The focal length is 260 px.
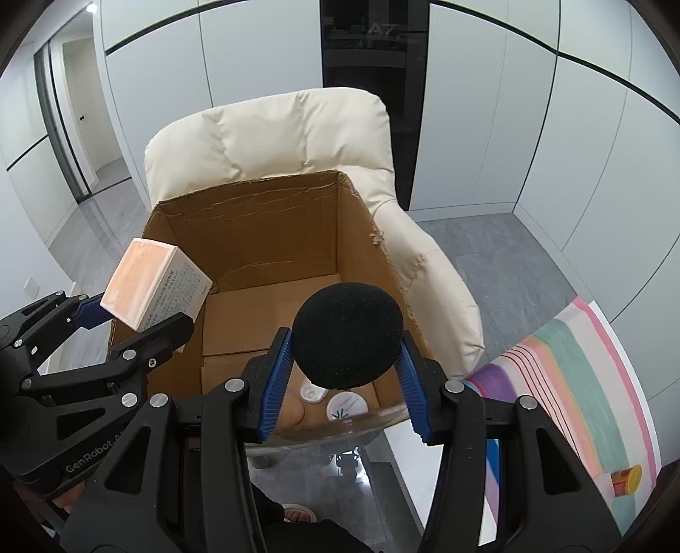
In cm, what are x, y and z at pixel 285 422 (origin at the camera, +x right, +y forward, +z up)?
(-7.5, 30.1, -20.7)

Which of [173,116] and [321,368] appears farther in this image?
[173,116]

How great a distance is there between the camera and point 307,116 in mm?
454

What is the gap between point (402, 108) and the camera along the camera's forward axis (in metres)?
0.812

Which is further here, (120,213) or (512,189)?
(120,213)

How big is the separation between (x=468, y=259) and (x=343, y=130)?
87.3 cm

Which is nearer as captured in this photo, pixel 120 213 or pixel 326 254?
pixel 326 254

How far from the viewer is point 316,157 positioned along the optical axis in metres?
0.490

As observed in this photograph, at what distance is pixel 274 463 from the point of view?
1.880ft

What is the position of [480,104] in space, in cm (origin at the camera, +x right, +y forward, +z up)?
(57.7, 81.3, 67.5)

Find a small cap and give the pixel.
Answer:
(313, 391)

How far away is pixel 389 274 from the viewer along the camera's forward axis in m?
0.230

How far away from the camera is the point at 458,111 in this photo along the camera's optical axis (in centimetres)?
83.5

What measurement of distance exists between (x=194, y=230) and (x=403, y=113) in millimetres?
836

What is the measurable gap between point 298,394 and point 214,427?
316 millimetres

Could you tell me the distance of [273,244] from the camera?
0.417 meters

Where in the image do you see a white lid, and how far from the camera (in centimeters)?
[347, 406], 31.7 centimeters

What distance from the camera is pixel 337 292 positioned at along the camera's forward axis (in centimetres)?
11.9

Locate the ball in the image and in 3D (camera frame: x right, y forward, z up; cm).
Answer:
(347, 334), at (0.3, 10.9, -2.8)

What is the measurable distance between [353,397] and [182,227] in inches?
13.74
